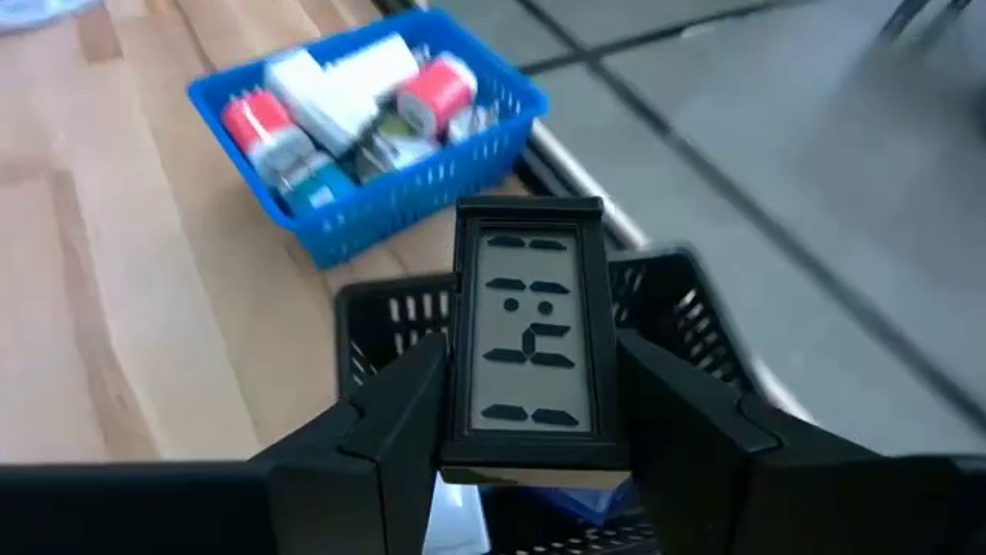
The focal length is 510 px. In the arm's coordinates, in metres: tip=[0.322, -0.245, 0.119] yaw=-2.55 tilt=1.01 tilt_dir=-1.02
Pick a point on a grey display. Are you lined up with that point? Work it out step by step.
Grey display: at (529, 395)
Where the gripper would land if lowered straight down: (539, 361)
Error right in the image ≈ -0.004 m
Error up in the image ≈ -0.011 m
Image right, in the arm's axes = (cos(yaw), sin(yaw)) = (cos(-2.55), sin(-2.55)) = (-0.830, -0.558)
Image up, in the arm's axes = (-sin(yaw), cos(yaw)) = (0.558, -0.830)
Move = error right × image right + error up × image up = -0.004 × (-0.830, -0.558) + (-0.011) × (0.558, -0.830) = (-0.003, 0.011) m
Goal = tip + move = (0.322, -0.245) + (-0.003, 0.011) = (0.319, -0.234) m
Length of the move = √((-0.003)² + 0.011²) = 0.011 m
Lined up (within 0.02 m)? 0.011 < 0.02, so yes
